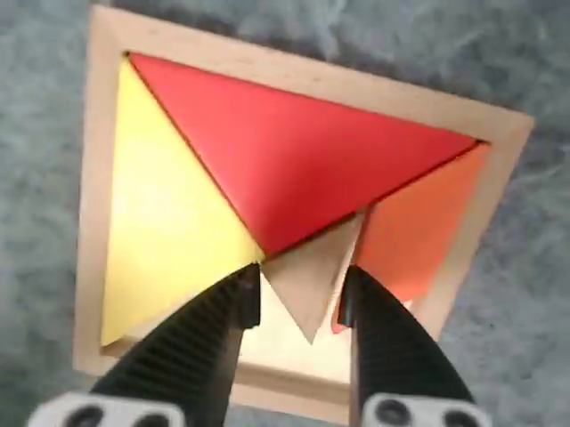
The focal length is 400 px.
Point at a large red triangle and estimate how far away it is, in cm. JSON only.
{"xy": [294, 170], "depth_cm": 11.6}
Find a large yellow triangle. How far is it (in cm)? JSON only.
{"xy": [161, 231], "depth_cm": 12.6}
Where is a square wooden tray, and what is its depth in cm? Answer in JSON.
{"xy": [294, 73], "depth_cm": 10.8}
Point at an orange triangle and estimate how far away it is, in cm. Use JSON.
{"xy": [419, 231], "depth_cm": 12.2}
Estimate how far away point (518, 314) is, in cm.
14.2
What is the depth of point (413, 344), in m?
0.092
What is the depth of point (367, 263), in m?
0.126
